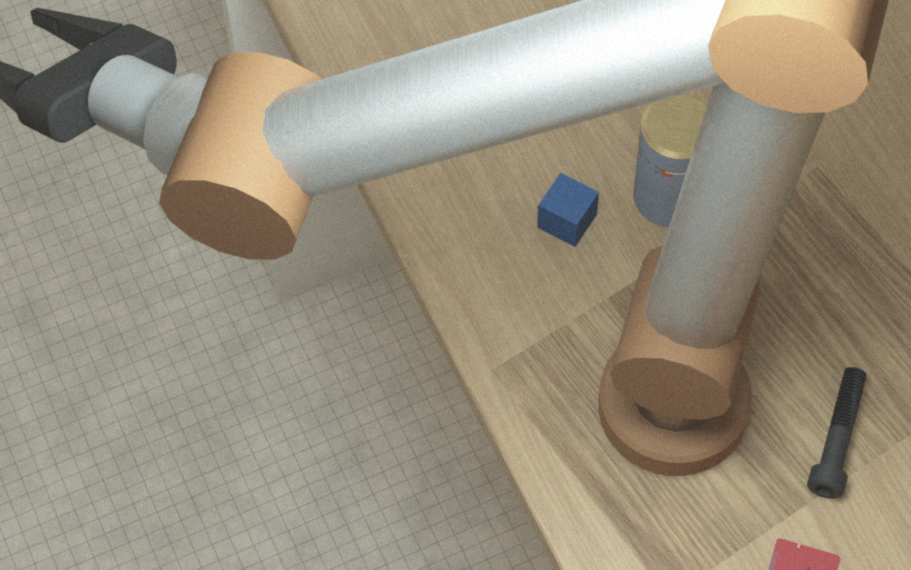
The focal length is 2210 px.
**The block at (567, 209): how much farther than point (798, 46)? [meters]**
About 0.63 meters.

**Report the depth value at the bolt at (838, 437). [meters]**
I'd estimate 1.83 meters.

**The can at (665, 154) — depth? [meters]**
Around 1.86 meters.

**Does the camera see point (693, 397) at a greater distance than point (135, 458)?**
nope

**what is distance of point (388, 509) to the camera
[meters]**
Somewhere near 2.71 meters.

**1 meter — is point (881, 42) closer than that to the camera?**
nope

